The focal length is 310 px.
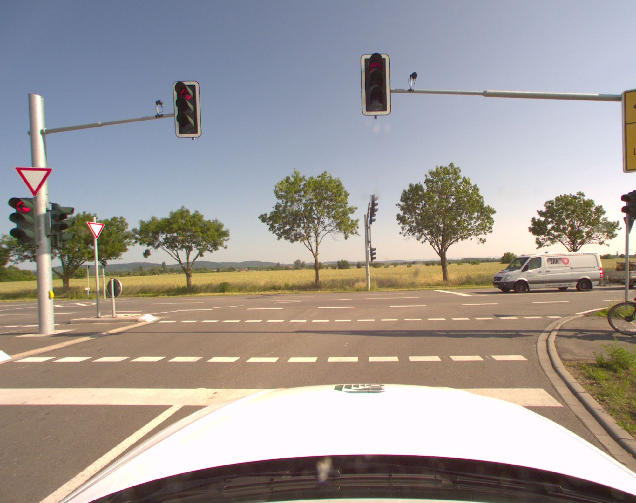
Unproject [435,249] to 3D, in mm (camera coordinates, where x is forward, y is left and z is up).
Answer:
(33019, -13218, 243)

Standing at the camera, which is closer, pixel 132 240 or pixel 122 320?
pixel 122 320

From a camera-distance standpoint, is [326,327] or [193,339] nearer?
[193,339]

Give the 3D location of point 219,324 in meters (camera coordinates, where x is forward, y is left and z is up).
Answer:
(9.40, 2.81, -2.13)

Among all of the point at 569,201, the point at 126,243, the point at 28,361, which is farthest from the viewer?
the point at 126,243

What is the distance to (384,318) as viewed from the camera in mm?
9084

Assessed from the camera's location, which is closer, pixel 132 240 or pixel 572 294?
pixel 572 294

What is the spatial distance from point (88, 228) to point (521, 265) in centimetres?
2104

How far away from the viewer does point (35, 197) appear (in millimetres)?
8883

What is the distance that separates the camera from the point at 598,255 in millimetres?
15877

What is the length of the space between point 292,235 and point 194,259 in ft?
37.0

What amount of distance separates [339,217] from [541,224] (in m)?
22.5

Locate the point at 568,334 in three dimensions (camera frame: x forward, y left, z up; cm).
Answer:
(596, -542, -176)

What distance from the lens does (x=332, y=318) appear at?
966cm

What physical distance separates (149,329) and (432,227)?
2850cm

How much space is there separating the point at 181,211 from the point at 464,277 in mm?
30998

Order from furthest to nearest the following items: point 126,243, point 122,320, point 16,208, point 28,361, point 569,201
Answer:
point 126,243
point 569,201
point 122,320
point 16,208
point 28,361

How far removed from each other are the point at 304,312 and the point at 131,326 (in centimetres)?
515

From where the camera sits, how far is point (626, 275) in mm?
7999

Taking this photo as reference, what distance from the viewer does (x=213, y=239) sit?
36.1 meters

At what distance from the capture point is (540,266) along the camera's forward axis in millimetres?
16211

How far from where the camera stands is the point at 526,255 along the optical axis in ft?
55.5

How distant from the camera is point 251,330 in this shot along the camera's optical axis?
805cm
